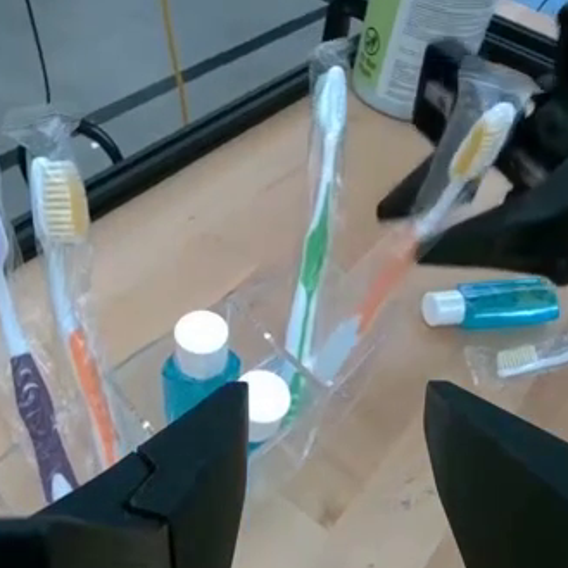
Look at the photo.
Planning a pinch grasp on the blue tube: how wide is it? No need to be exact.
3 cm
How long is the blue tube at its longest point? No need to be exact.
9 cm
